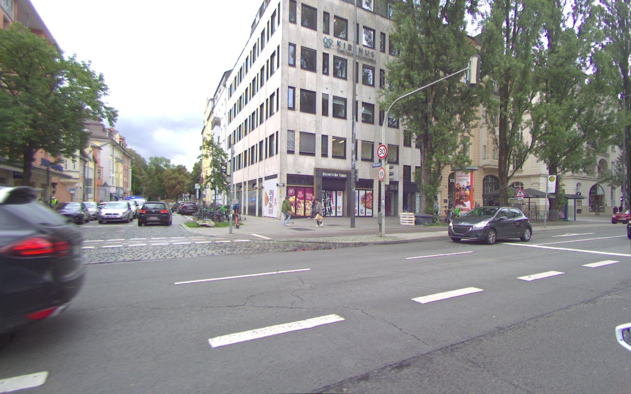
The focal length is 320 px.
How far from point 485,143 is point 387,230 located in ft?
91.6

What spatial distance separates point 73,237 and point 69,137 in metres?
17.4

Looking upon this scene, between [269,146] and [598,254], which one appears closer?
[598,254]

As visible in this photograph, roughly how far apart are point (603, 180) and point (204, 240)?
65.1m

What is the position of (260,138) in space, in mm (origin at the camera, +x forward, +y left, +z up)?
(29844, 5330, 5442)

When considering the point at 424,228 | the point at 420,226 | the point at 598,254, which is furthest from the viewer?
the point at 420,226

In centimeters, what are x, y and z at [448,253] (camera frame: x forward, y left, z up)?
(951, -383, -153)

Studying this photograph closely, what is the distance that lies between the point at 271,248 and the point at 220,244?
1764 millimetres

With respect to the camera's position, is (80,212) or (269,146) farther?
(269,146)

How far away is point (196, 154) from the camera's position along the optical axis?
68.6 ft

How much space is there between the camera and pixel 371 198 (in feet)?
97.1

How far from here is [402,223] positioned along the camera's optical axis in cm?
2055

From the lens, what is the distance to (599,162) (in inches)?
2078

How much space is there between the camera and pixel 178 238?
37.8 feet

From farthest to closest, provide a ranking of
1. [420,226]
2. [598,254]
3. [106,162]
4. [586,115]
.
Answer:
1. [106,162]
2. [586,115]
3. [420,226]
4. [598,254]

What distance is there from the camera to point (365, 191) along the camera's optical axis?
29305mm

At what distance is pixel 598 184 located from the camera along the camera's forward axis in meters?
51.5

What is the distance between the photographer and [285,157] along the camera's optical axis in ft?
82.6

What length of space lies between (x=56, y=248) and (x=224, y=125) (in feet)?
152

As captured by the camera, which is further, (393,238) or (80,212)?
(393,238)

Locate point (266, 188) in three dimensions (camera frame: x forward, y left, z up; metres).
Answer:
(27.56, 4.36, 0.88)

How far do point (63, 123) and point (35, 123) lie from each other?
4.18ft

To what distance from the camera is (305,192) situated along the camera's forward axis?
1030 inches
